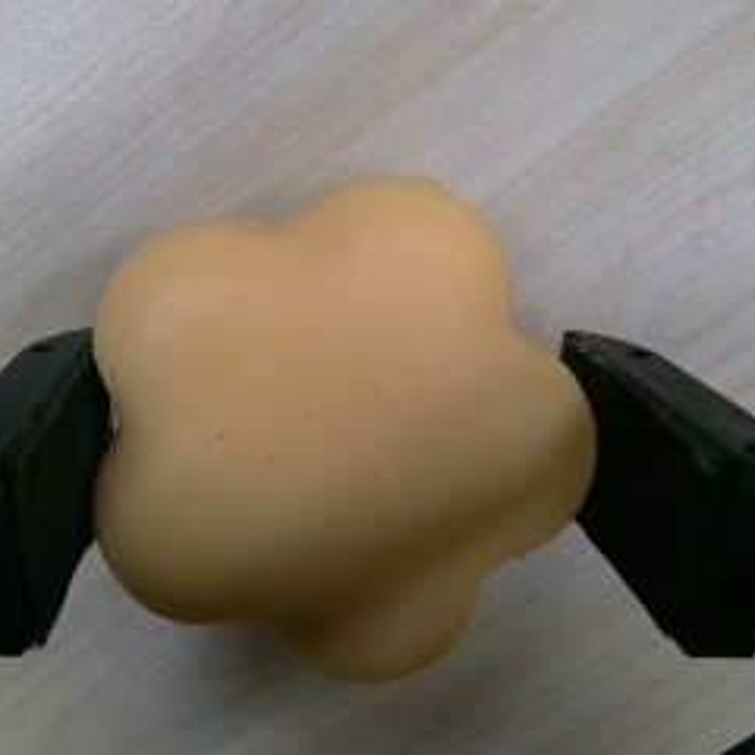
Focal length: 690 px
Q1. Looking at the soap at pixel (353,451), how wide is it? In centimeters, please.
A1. 6.1 centimeters.

